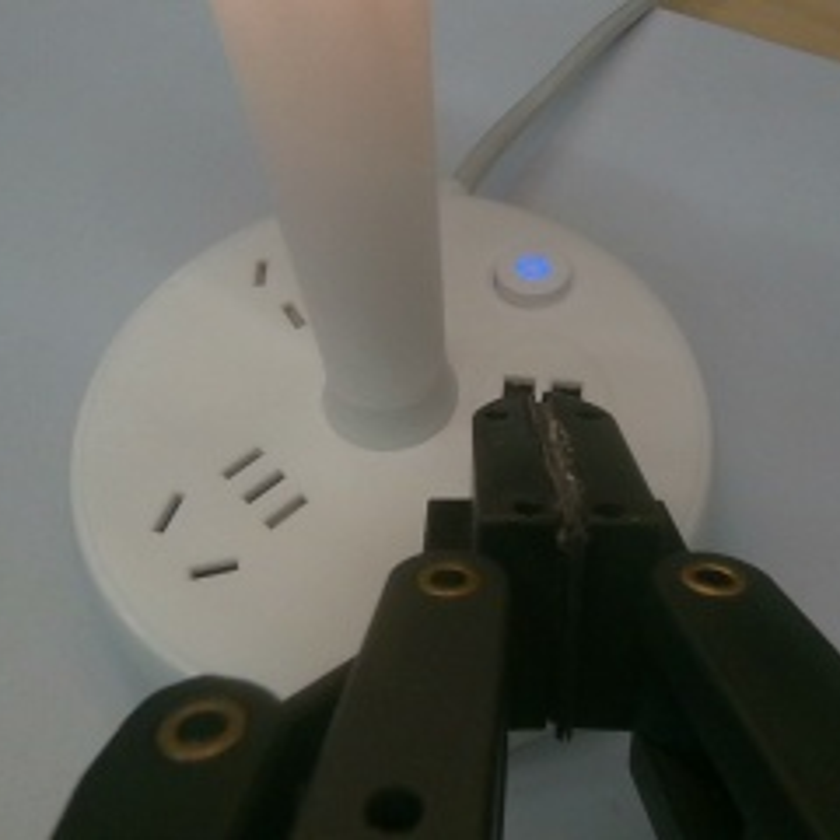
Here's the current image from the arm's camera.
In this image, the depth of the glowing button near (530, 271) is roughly fifteen centimetres.
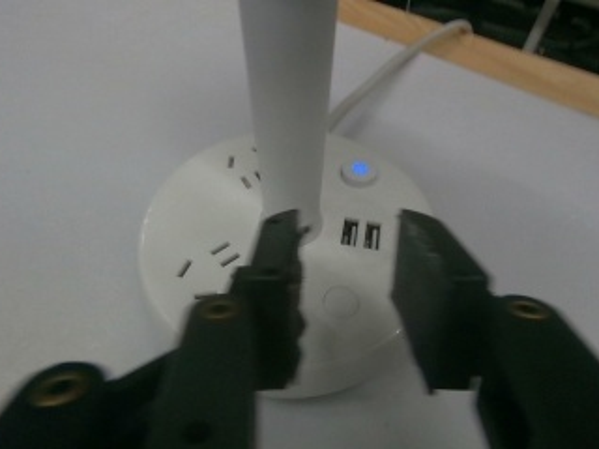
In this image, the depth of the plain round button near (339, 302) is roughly fourteen centimetres.
